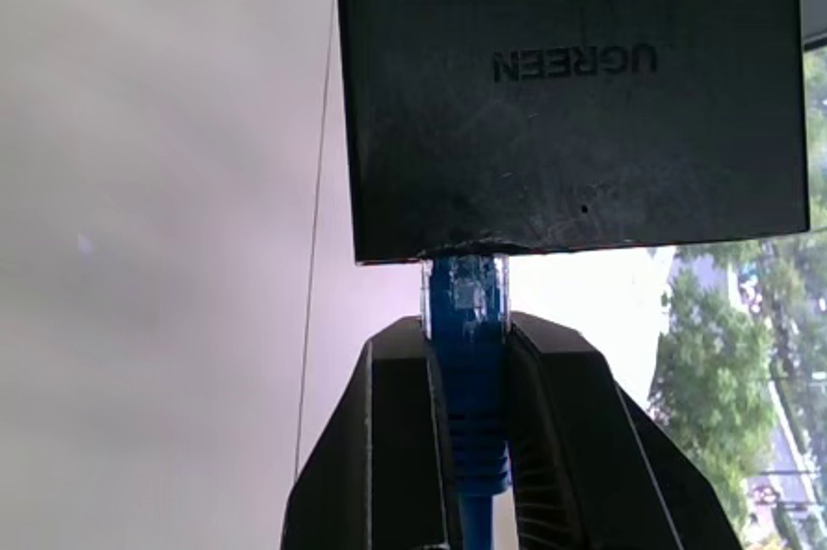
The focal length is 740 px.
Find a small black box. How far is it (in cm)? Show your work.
Position in the image: (571, 43)
Endpoints: (345, 74), (799, 45)
Size in pixels = sqrt((799 - 345)**2 + (74 - 45)**2) = 455 px
True size ~ 5.1 cm
Distance = focal length * true size / size in pixels = 740 * 5.1 / 455 = 8.3 cm
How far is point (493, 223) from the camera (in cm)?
8.5
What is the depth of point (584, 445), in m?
0.069
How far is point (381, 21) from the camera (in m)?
0.081
